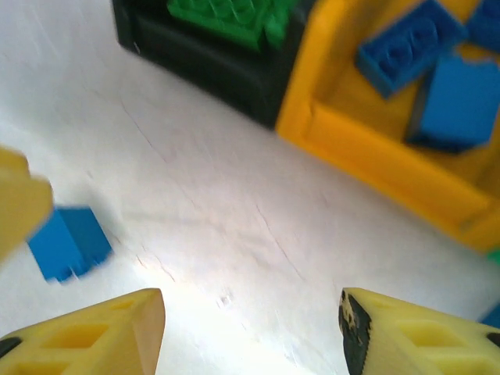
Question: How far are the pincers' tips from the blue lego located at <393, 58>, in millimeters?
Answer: ~154 mm

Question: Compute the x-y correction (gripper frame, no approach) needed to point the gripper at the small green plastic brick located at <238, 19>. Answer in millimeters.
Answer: left 7 mm / up 83 mm

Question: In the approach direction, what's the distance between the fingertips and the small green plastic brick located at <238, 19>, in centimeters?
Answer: ~15 cm

